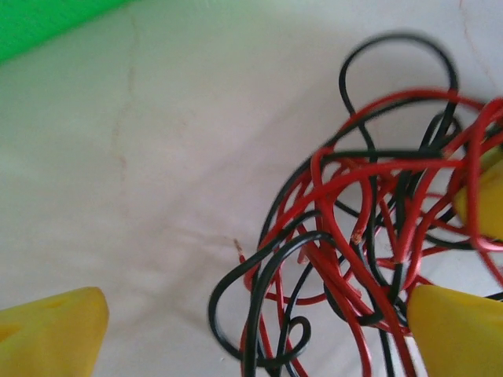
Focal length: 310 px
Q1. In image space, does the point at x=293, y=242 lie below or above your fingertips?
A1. above

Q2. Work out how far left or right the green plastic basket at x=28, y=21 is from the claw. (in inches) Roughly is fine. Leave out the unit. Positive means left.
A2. 5

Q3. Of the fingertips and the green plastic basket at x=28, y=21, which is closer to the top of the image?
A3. the green plastic basket at x=28, y=21

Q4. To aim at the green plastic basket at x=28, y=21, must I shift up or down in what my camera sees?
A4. up

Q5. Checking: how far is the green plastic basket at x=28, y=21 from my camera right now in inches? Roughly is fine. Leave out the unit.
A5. 7

